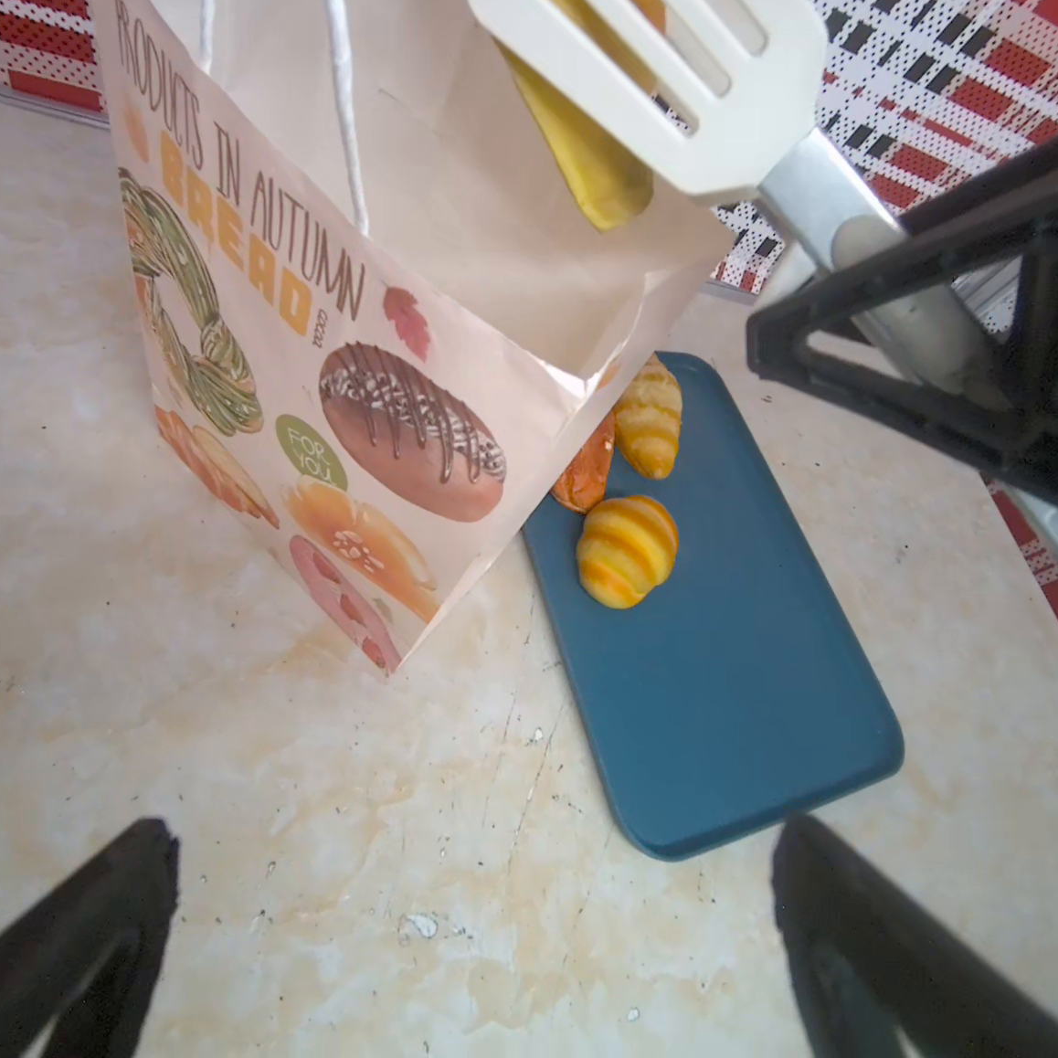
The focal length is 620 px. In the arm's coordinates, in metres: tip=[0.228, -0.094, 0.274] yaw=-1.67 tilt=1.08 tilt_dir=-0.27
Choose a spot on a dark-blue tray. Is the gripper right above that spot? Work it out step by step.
Dark-blue tray: pixel (732, 705)
Spot straight below the gripper: (303, 920)
Gap right in the image ≈ 0.284 m
Gap up in the image ≈ 0.121 m
Image right, in the arm's axes = (cos(yaw), sin(yaw)) = (cos(-1.67), sin(-1.67)) = (-0.099, -0.995)
Image up, in the arm's axes = (-sin(yaw), cos(yaw)) = (0.995, -0.099)
Move = gap right × image right + gap up × image up = 0.284 × (-0.099, -0.995) + 0.121 × (0.995, -0.099) = (0.092, -0.295) m
Goal = tip + move = (0.228, -0.094) + (0.092, -0.295) = (0.320, -0.389) m
Length of the move = √(0.092² + (-0.295)²) = 0.309 m
Lined up (within 0.02 m)? 0.309 ≥ 0.02, so no
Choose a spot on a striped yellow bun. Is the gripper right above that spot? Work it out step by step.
Striped yellow bun: pixel (629, 545)
Spot straight below the gripper: (303, 920)
Gap right in the image ≈ 0.186 m
Gap up in the image ≈ 0.201 m
Image right, in the arm's axes = (cos(yaw), sin(yaw)) = (cos(-1.67), sin(-1.67)) = (-0.099, -0.995)
Image up, in the arm's axes = (-sin(yaw), cos(yaw)) = (0.995, -0.099)
Move = gap right × image right + gap up × image up = 0.186 × (-0.099, -0.995) + 0.201 × (0.995, -0.099) = (0.182, -0.205) m
Goal = tip + move = (0.228, -0.094) + (0.182, -0.205) = (0.410, -0.299) m
Length of the move = √(0.182² + (-0.205)²) = 0.274 m
Lined up (within 0.02 m)? 0.274 ≥ 0.02, so no
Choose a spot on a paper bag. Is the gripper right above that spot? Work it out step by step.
Paper bag: pixel (385, 378)
Spot straight below the gripper: (303, 920)
Gap right in the image ≈ -0.014 m (measured in the arm's xy plane; from this camera angle, the point appears right of the landing spot)
Gap up in the image ≈ 0.128 m
Image right, in the arm's axes = (cos(yaw), sin(yaw)) = (cos(-1.67), sin(-1.67)) = (-0.099, -0.995)
Image up, in the arm's axes = (-sin(yaw), cos(yaw)) = (0.995, -0.099)
Move = gap right × image right + gap up × image up = -0.014 × (-0.099, -0.995) + 0.128 × (0.995, -0.099) = (0.129, 0.001) m
Goal = tip + move = (0.228, -0.094) + (0.129, 0.001) = (0.357, -0.093) m
Length of the move = √(0.129² + 0.001²) = 0.129 m
Lined up (within 0.02 m)? 0.129 ≥ 0.02, so no
